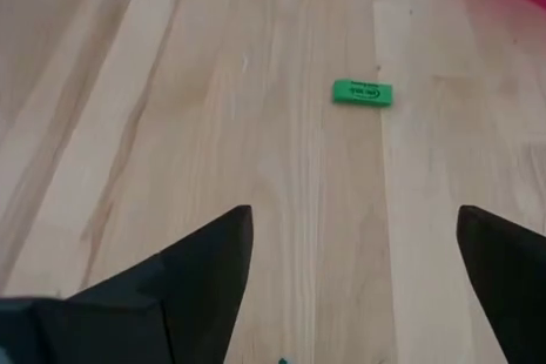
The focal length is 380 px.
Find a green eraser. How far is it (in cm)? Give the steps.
Position in the image: (354, 92)
Edges: (334, 89), (392, 96)
Size in the image = sqrt((392 - 334)^2 + (96 - 89)^2) = 58 px
True size ≈ 4.7 cm
Distance = focal length * true size / size in the image = 380 * 4.7 / 58 = 30.8 cm
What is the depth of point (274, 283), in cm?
23.3
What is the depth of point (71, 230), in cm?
24.5
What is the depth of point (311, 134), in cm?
29.1
